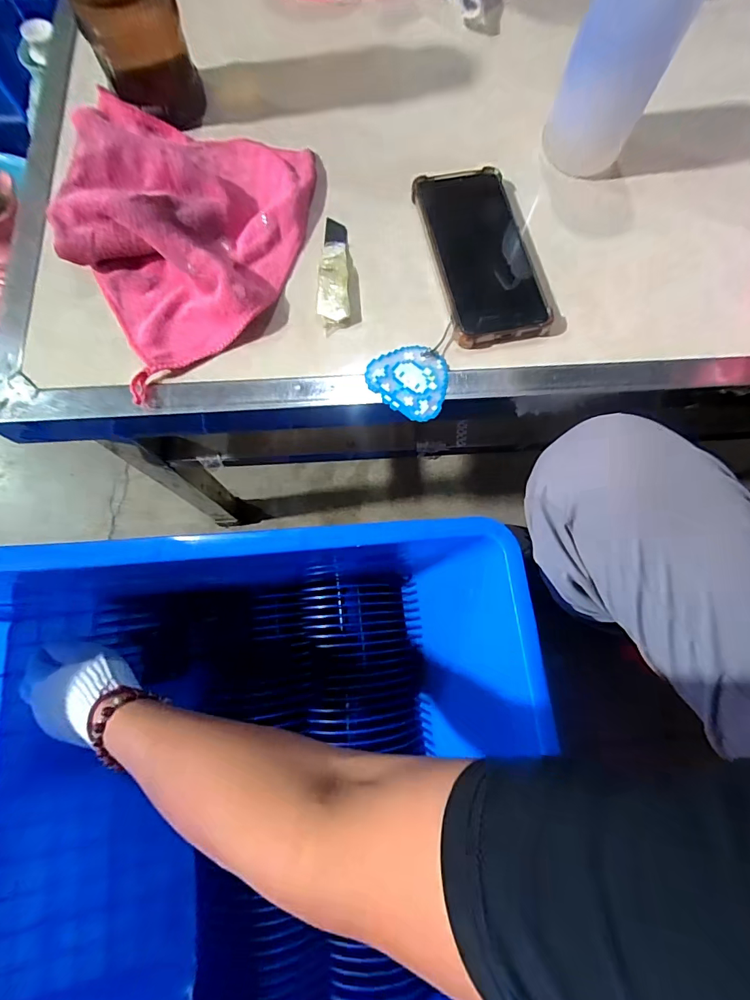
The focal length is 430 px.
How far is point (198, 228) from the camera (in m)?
0.316
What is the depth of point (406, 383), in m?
0.326
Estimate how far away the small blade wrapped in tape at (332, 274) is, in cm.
35.0
